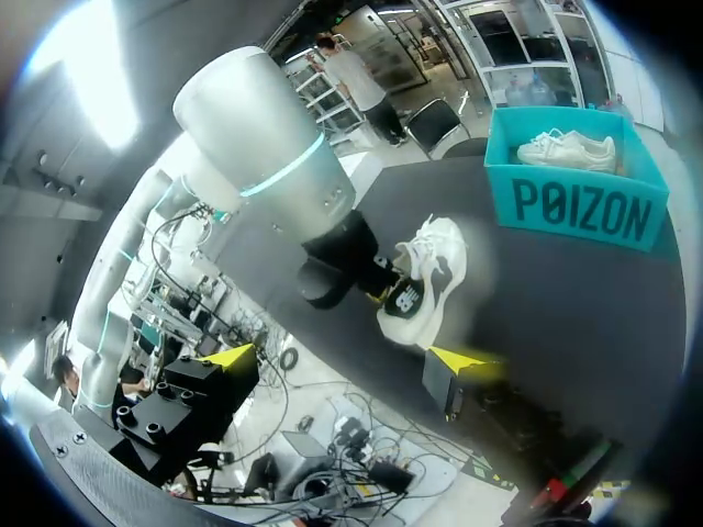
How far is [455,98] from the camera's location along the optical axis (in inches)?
105.77

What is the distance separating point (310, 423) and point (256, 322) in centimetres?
125.9

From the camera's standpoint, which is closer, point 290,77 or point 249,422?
point 249,422

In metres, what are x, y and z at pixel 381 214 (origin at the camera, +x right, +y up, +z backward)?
(0.116, 0.158, -0.693)

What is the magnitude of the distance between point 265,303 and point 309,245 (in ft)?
2.11

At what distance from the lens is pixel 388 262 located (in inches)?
11.46

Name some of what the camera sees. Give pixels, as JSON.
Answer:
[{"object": "shoebox", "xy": [577, 204]}]

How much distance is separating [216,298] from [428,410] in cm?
367.0

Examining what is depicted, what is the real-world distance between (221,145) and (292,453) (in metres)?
1.20

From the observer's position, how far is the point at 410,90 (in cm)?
406.9

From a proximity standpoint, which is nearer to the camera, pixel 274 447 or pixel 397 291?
pixel 397 291

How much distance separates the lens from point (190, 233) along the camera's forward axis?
3678 mm

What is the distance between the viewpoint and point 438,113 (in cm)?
90.6

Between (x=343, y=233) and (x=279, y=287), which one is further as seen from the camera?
(x=279, y=287)

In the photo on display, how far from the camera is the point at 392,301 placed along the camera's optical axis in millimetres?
363

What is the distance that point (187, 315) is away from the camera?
10.424 feet

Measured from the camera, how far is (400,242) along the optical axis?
0.58 m

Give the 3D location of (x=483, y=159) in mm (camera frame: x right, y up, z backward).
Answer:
(419, 319, -548)
